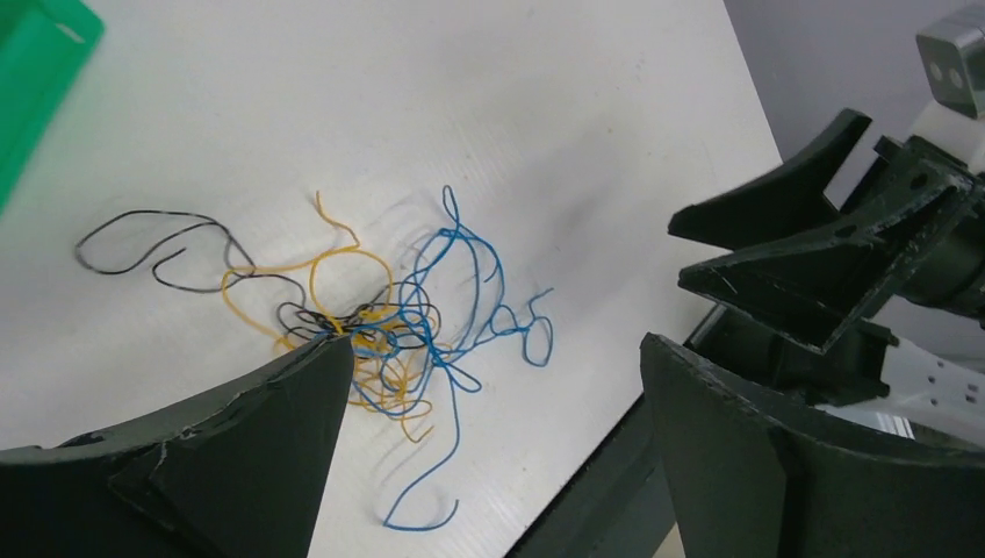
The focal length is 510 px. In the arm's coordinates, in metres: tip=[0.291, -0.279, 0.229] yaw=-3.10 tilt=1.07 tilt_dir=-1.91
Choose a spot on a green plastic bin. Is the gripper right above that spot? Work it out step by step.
Green plastic bin: at (49, 28)
Spot straight below the gripper: (310, 331)
Error right in the picture ≈ -0.128 m
Error up in the picture ≈ 0.136 m
Picture right, in the arm's axes = (cos(yaw), sin(yaw)) = (cos(-3.10), sin(-3.10)) = (-0.999, -0.042)
Picture up, in the arm's axes = (-sin(yaw), cos(yaw)) = (0.042, -0.999)
Move = error right × picture right + error up × picture up = -0.128 × (-0.999, -0.042) + 0.136 × (0.042, -0.999) = (0.134, -0.130) m
New position = tip + move = (0.291, -0.279) + (0.134, -0.130) = (0.425, -0.409) m
Distance to move = √(0.134² + (-0.130)²) = 0.187 m
Lined up (within 0.02 m)? 0.187 ≥ 0.02, so no
